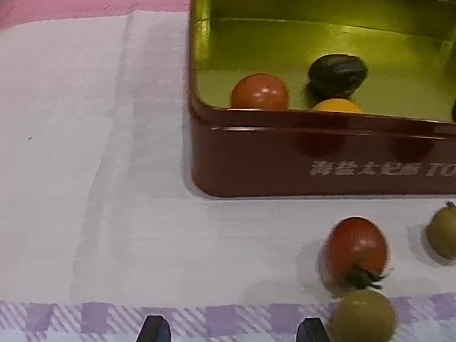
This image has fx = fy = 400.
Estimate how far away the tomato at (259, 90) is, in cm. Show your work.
Actual size ≈ 2.9 cm
Opposite edges: (232, 90), (288, 92)
Apparent size = √((288 - 232)² + (92 - 90)²) = 56 px
Depth = focal length · actual size / apparent size = 400 · 2.9 / 56 = 20.7 cm
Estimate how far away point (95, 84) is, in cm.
23.6
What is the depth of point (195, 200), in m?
0.188
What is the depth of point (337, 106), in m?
0.182
